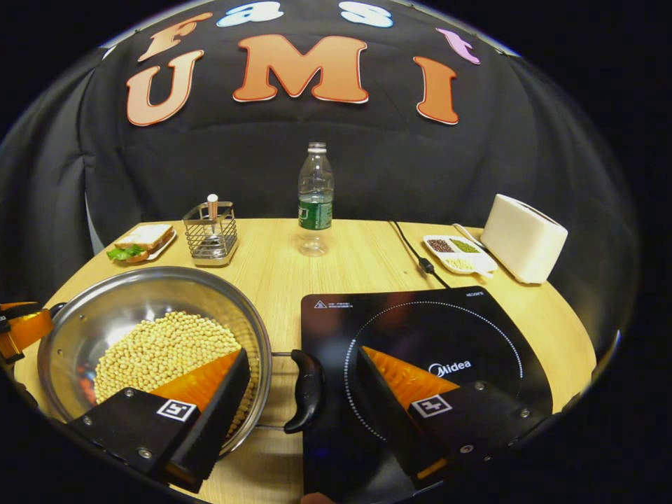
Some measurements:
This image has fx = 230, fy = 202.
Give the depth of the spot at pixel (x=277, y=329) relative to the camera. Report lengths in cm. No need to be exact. 27 cm.
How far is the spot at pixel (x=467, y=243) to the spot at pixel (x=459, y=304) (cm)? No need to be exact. 32 cm.
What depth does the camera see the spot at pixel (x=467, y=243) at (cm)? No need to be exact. 50 cm.
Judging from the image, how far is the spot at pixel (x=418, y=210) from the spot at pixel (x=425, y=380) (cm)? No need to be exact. 68 cm.
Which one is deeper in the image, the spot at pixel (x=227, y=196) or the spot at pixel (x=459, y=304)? The spot at pixel (x=227, y=196).
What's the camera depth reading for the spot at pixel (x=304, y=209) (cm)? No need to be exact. 39 cm.
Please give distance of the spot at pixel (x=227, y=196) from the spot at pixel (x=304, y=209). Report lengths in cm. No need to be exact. 35 cm.
